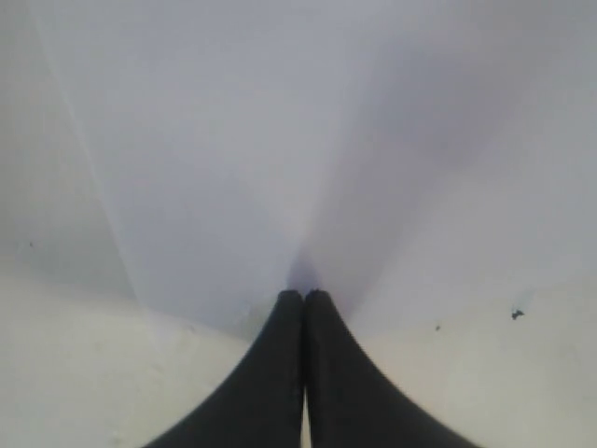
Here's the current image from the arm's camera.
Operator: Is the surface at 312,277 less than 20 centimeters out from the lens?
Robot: yes
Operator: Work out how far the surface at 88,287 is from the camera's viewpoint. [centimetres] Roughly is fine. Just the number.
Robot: 12
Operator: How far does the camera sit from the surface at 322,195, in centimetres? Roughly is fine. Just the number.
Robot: 12
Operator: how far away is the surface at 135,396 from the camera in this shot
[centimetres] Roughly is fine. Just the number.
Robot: 12
